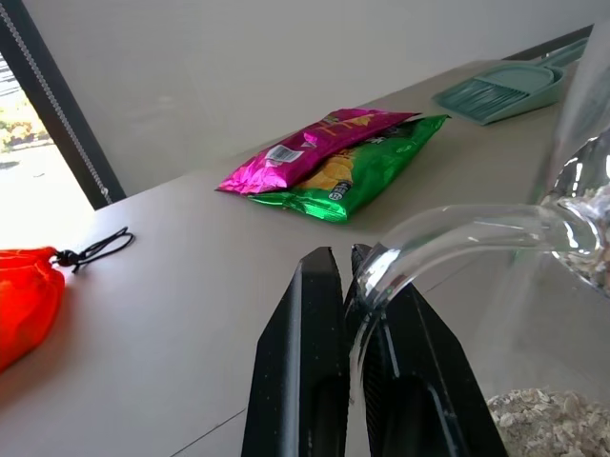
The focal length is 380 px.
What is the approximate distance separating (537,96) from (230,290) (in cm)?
40.4

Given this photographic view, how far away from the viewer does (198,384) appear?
0.213 m

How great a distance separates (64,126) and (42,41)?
0.121m

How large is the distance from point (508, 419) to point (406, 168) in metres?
0.284

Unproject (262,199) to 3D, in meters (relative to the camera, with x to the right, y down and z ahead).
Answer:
(-0.044, -0.031, 0.386)

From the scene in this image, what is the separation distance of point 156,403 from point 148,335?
6.2 centimetres

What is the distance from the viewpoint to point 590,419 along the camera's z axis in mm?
140

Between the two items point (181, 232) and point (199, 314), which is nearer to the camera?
point (199, 314)

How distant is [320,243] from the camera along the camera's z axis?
0.308 meters

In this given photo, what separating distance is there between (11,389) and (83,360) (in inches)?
1.82

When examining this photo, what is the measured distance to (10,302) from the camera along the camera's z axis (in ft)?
0.876

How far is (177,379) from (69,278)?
21.5cm

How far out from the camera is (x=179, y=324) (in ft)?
0.860

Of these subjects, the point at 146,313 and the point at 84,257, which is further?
the point at 84,257

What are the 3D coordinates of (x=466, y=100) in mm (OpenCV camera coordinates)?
(211, -170, 488)

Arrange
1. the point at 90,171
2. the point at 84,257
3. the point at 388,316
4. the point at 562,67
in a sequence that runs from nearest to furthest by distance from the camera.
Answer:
the point at 388,316 → the point at 84,257 → the point at 562,67 → the point at 90,171

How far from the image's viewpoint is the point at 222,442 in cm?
18.0

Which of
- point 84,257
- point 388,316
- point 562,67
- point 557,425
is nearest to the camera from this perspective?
point 388,316

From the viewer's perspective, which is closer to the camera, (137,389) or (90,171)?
(137,389)

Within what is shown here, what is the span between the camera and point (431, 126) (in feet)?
1.293

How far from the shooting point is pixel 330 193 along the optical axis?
326 mm

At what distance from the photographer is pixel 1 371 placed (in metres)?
0.261

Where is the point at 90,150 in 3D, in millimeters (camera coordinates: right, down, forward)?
(-353, -130, 610)
